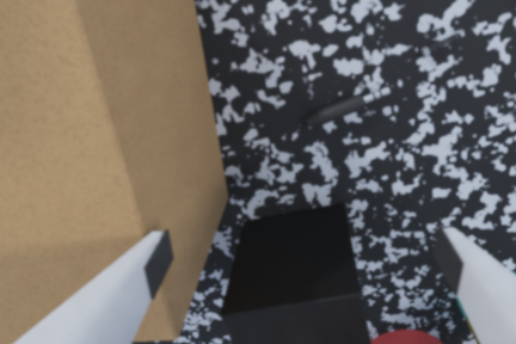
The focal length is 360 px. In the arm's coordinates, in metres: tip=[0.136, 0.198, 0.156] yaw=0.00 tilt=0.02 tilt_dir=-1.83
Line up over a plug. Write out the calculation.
Plug: pixel (343, 108)
Spot straight below the gripper: (303, 131)
Gap right in the picture ≈ 0.020 m
Gap up in the picture ≈ 0.016 m
Picture right, in the arm's axes = (cos(yaw), sin(yaw)) = (cos(0.00), sin(0.00)) = (1.000, 0.000)
Picture up, in the arm's axes = (-sin(yaw), cos(yaw)) = (0.000, 1.000)
Move = gap right × picture right + gap up × picture up = 0.020 × (1.000, 0.000) + 0.016 × (0.000, 1.000) = (0.020, 0.016) m
Goal = tip + move = (0.136, 0.198) + (0.020, 0.016) = (0.156, 0.214) m
Distance to move = √(0.020² + 0.016²) = 0.026 m
Lined up before moving (within 0.02 m)? 0.026 ≥ 0.02, so no
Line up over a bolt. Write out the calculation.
Bolt: pixel (437, 45)
Spot straight below the gripper: (303, 131)
Gap right in the picture ≈ 0.064 m
Gap up in the picture ≈ 0.045 m
Picture right, in the arm's axes = (cos(yaw), sin(yaw)) = (cos(0.00), sin(0.00)) = (1.000, 0.000)
Picture up, in the arm's axes = (-sin(yaw), cos(yaw)) = (0.000, 1.000)
Move = gap right × picture right + gap up × picture up = 0.064 × (1.000, 0.000) + 0.045 × (0.000, 1.000) = (0.064, 0.045) m
Goal = tip + move = (0.136, 0.198) + (0.064, 0.045) = (0.200, 0.243) m
Distance to move = √(0.064² + 0.045²) = 0.078 m
Lined up before moving (within 0.02 m)? 0.078 ≥ 0.02, so no
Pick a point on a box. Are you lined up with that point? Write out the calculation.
Box: pixel (295, 290)
Spot straight below the gripper: (303, 131)
Gap right in the picture ≈ -0.005 m
Gap up in the picture ≈ -0.050 m
Picture right, in the arm's axes = (cos(yaw), sin(yaw)) = (cos(0.00), sin(0.00)) = (1.000, 0.000)
Picture up, in the arm's axes = (-sin(yaw), cos(yaw)) = (0.000, 1.000)
Move = gap right × picture right + gap up × picture up = -0.005 × (1.000, 0.000) + (-0.050) × (0.000, 1.000) = (-0.005, -0.050) m
Goal = tip + move = (0.136, 0.198) + (-0.005, -0.050) = (0.131, 0.148) m
Distance to move = √((-0.005)² + (-0.050)²) = 0.050 m
Lined up (within 0.02 m)? 0.050 ≥ 0.02, so no
